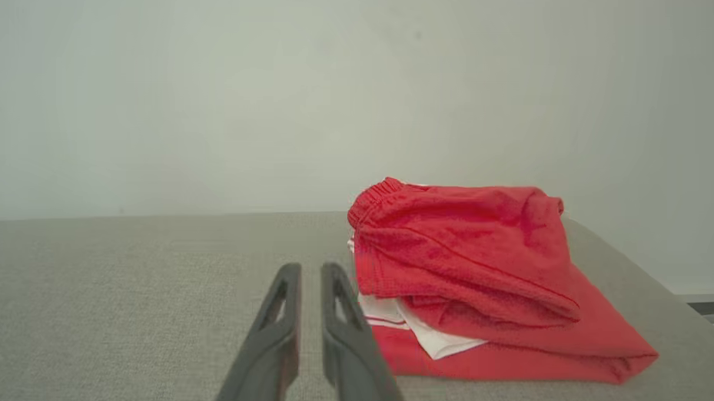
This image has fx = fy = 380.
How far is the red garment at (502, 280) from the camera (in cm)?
26.7
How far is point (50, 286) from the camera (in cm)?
31.8
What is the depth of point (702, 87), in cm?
54.8
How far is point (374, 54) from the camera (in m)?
0.526
